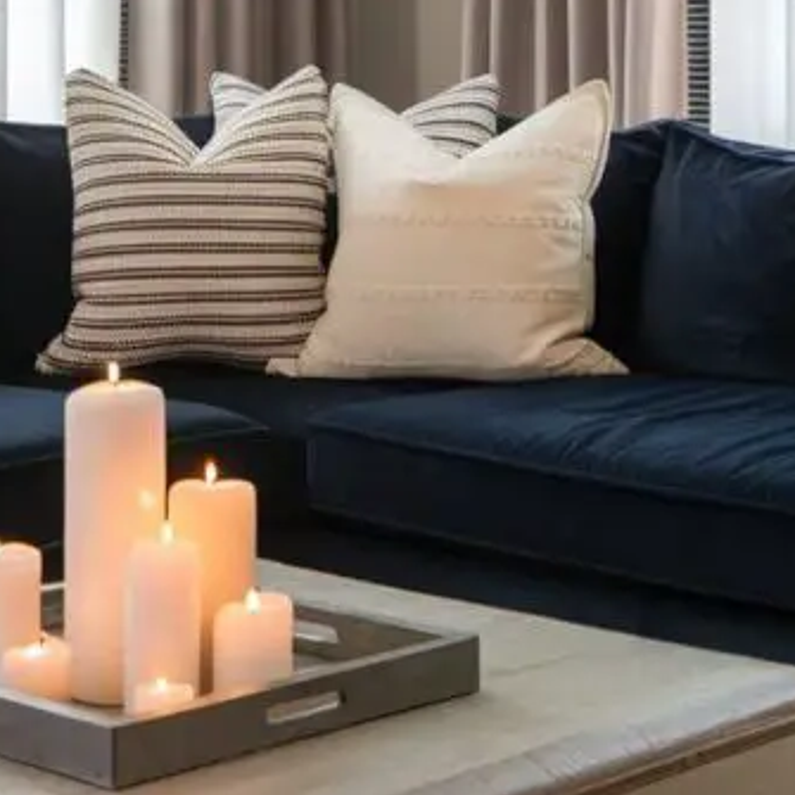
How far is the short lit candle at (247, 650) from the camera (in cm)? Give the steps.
Opposite edges: (253, 590), (253, 693)
Real span ≈ 9.5 cm
Apparent span = 693 - 590 = 103 px
Focal length ≈ 2650 px
Distance from the camera = focal length × real span / apparent span = 2650 × 9.5 / 103 = 244.4 cm
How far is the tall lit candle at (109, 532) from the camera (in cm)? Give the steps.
Opposite edges: (114, 369), (114, 704)
Real span ≈ 31.4 cm
Apparent span = 704 - 369 = 335 px
Distance from the camera = focal length × real span / apparent span = 2650 × 31.4 / 335 = 248.4 cm
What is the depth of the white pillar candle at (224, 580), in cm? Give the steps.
Opposite edges: (172, 486), (210, 688)
Real span ≈ 19.6 cm
Apparent span = √((210 - 172)² + (688 - 486)²) = 206 px
Distance from the camera = focal length × real span / apparent span = 2650 × 19.6 / 206 = 252.1 cm
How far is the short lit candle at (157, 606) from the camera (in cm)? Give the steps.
Opposite edges: (165, 523), (165, 704)
Real span ≈ 16.4 cm
Apparent span = 704 - 523 = 181 px
Distance from the camera = focal length × real span / apparent span = 2650 × 16.4 / 181 = 240.1 cm
